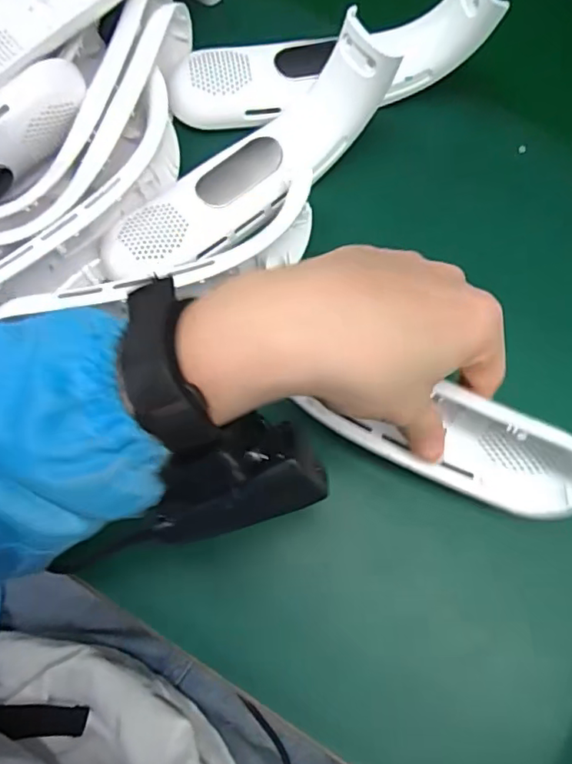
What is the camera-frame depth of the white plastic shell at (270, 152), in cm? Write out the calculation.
Opposite edges: (130, 283), (381, 50)
Physical size across the view ≈ 19.9 cm
Size in the image = sqrt((381 - 130)^2 + (283 - 50)^2) = 342 px
Focal length ≈ 550 px
Depth = focal length * physical size / size in the image = 550 * 19.9 / 342 = 32.0 cm
